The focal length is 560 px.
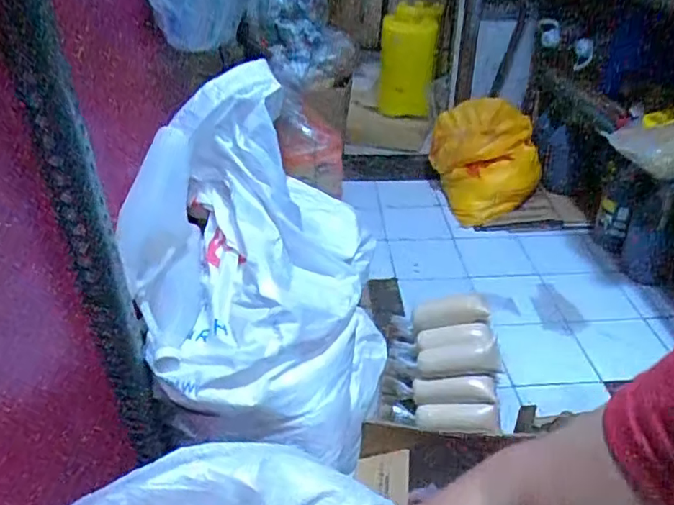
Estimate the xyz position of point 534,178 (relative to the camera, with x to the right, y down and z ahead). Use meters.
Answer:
(0.625, -0.233, 1.736)

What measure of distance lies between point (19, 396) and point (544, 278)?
1.265 m

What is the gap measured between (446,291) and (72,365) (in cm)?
102.3

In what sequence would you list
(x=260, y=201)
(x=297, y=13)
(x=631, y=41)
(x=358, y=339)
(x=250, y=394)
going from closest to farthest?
(x=250, y=394)
(x=260, y=201)
(x=358, y=339)
(x=631, y=41)
(x=297, y=13)

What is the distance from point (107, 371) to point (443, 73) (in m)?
1.758

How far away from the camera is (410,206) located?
5.844 ft

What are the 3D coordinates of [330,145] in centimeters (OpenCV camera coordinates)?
(-1.7, -28.3, 149.3)

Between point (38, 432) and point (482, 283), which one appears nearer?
point (38, 432)

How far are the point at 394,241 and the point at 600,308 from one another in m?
0.586

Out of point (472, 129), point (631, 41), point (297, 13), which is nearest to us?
point (631, 41)

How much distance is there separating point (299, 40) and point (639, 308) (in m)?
1.207

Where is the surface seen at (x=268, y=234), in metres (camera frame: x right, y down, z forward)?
(-0.090, -0.023, 0.751)

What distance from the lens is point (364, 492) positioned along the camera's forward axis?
450 mm

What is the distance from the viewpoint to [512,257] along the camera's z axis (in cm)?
160.7

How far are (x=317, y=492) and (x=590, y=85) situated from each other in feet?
4.966

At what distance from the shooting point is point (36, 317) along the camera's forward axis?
658 mm

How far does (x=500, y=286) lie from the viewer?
1495 millimetres

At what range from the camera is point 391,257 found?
5.178 feet

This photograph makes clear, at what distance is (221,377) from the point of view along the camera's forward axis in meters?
0.666

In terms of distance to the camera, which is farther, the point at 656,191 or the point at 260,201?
the point at 656,191

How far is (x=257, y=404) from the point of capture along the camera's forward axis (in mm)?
690

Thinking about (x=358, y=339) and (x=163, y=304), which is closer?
(x=163, y=304)

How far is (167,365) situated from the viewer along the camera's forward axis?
68.3 centimetres
